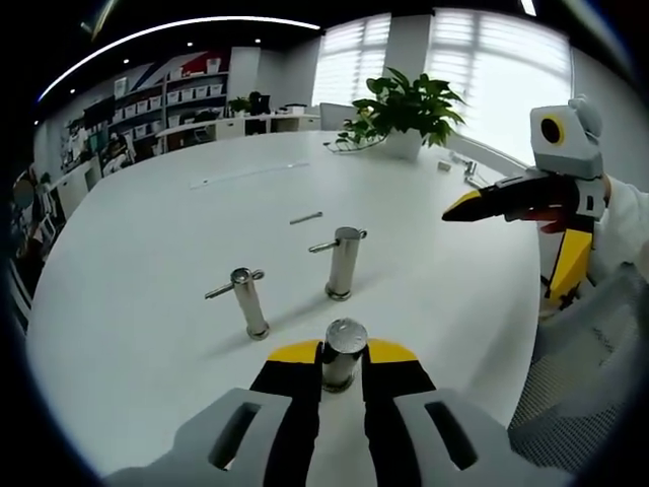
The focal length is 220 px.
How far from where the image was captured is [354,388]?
127 millimetres

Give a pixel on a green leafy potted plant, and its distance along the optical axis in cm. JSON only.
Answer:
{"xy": [405, 101], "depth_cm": 56.2}

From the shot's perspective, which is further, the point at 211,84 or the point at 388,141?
the point at 211,84

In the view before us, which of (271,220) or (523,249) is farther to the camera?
(523,249)

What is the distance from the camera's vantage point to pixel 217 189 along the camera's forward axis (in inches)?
13.88

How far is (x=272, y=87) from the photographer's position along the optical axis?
384.4cm

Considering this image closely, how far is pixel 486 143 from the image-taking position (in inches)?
63.04

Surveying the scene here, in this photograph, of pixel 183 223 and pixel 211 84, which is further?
pixel 211 84

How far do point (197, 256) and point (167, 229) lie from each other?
96mm

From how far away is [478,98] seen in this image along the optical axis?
1443 mm

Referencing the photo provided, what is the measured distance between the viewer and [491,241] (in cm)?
32.0

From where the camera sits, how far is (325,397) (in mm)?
120

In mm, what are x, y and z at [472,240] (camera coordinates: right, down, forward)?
(224, -12, 311)

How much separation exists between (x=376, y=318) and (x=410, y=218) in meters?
0.21

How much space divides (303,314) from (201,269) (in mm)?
123

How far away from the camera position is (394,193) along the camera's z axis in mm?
421

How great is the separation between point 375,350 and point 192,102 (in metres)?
5.08

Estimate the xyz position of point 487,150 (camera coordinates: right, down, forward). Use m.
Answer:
(1.489, -0.972, 1.608)
